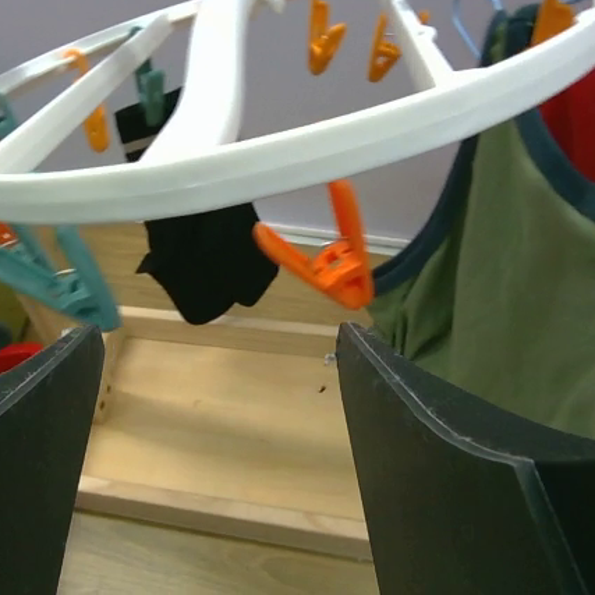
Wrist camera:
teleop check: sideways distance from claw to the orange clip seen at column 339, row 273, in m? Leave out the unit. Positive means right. 0.040
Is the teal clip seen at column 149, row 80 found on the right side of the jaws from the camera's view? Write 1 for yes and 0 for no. 0
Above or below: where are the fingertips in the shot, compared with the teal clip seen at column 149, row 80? below
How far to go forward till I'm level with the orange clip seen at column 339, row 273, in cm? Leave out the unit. 3.5
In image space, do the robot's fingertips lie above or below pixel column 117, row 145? below
